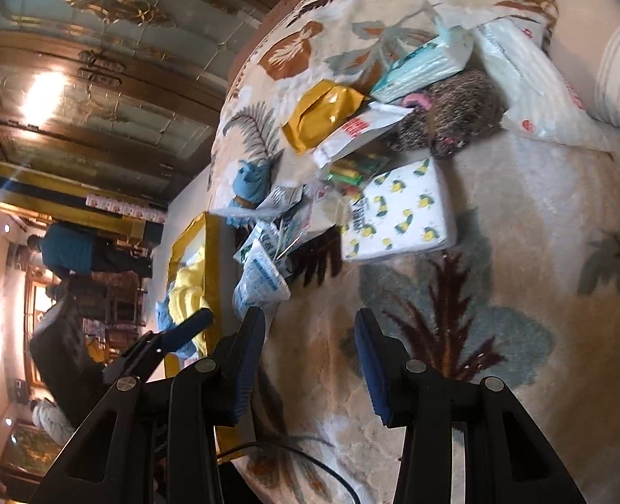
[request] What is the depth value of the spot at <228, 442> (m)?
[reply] The spot at <228, 442> is at a depth of 0.213 m.
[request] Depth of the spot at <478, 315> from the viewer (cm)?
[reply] In camera coordinates, the spot at <478, 315> has a depth of 12.9 cm.
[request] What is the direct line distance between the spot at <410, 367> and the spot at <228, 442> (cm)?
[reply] The Euclidean distance from the spot at <410, 367> to the spot at <228, 442> measures 23.4 cm.
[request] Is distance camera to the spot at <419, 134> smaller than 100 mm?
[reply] No.
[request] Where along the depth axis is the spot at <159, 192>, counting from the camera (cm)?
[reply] The estimated depth of the spot at <159, 192> from the camera is 222.5 cm.
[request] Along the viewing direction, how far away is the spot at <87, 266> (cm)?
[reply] In this image, the depth of the spot at <87, 266> is roughly 204.1 cm.
